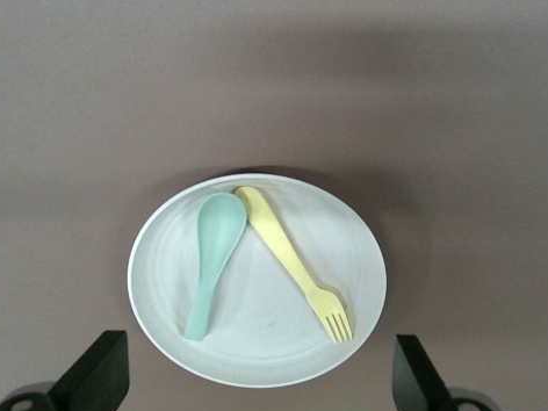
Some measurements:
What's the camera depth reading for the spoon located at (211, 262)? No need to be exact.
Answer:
about 14 in
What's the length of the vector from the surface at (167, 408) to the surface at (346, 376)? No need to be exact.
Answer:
about 7 in
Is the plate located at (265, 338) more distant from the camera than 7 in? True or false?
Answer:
true
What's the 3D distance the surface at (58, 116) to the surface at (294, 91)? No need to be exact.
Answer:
about 7 in
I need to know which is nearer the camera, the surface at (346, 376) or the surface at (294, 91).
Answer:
the surface at (294, 91)
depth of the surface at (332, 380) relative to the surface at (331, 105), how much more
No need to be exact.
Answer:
about 4 in
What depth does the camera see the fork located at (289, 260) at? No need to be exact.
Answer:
about 14 in
